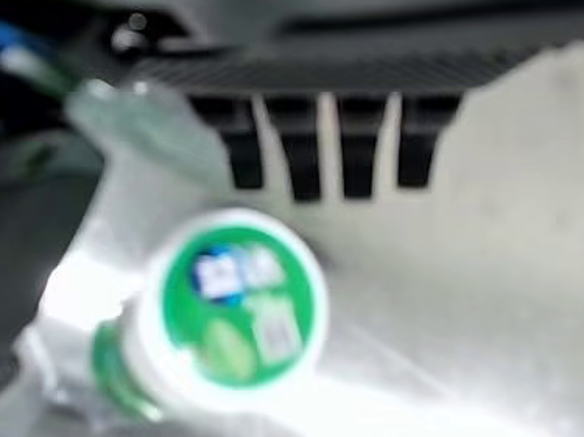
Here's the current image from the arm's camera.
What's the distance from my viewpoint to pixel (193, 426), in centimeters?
19.0
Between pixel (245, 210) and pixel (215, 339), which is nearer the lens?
pixel (215, 339)
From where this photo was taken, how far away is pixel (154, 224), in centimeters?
21.4
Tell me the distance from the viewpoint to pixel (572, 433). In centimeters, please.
22.1
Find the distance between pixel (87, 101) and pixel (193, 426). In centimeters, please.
14.9
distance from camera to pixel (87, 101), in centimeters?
22.7
